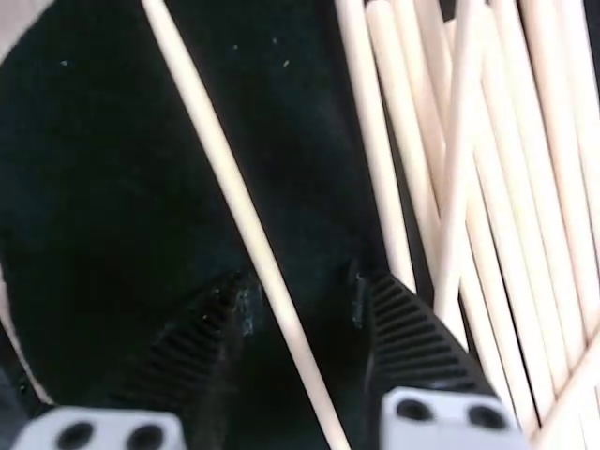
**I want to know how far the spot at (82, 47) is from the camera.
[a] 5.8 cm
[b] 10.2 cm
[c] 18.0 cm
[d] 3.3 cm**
b

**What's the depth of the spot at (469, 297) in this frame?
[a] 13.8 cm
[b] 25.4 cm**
a

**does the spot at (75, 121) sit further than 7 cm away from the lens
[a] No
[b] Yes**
b

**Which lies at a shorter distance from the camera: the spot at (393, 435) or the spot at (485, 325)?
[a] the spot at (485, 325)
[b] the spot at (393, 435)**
b

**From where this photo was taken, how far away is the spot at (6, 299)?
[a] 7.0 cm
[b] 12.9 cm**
b

